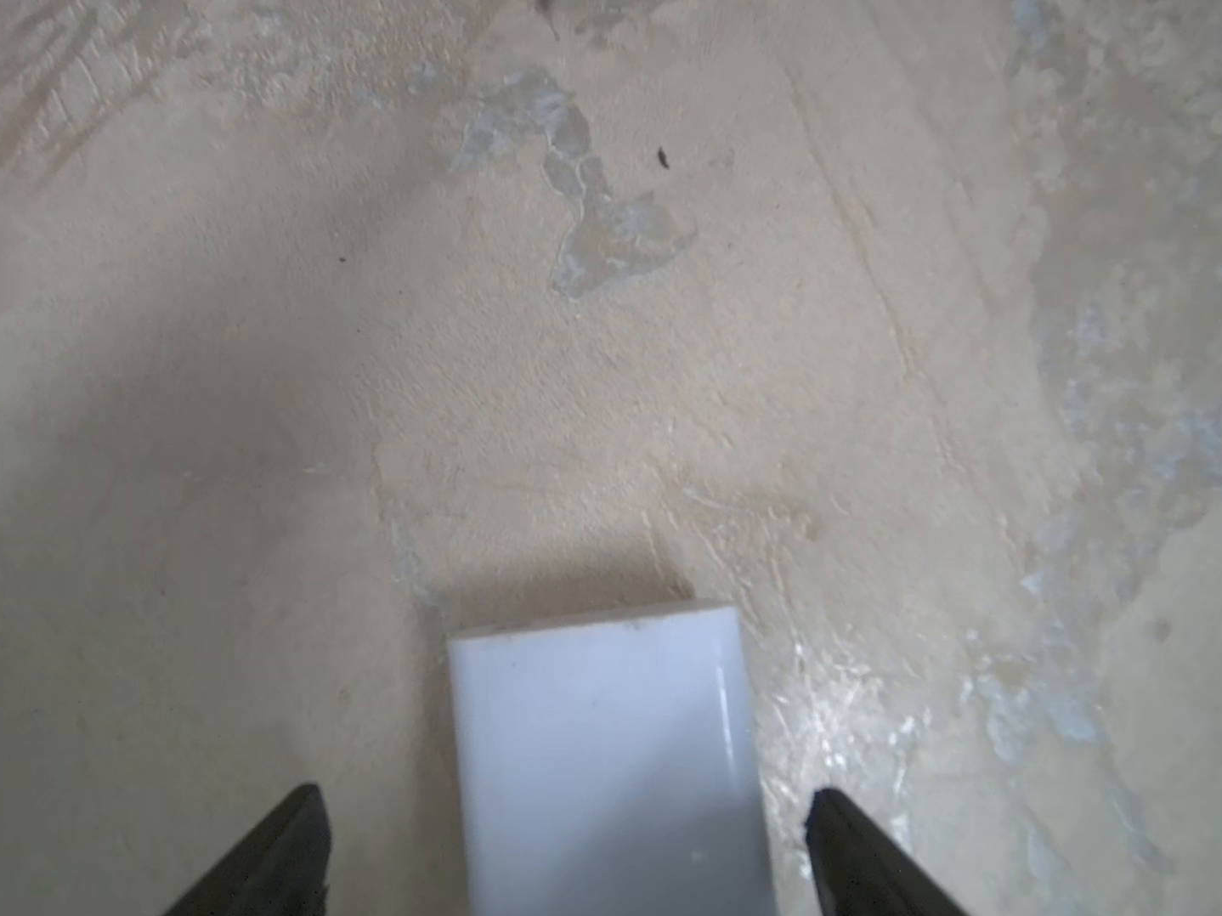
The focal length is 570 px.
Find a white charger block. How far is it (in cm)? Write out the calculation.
Position in the image: (610, 780)
Edge pixels: (464, 816), (757, 778)
Size in the image = √((757 − 464)² + (816 − 778)²) = 295 px
Physical size ≈ 4.7 cm
Distance = focal length × physical size / size in the image = 570 × 4.7 / 295 = 9.1 cm
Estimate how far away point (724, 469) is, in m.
0.124
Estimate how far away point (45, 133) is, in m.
0.137
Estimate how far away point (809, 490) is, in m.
0.124
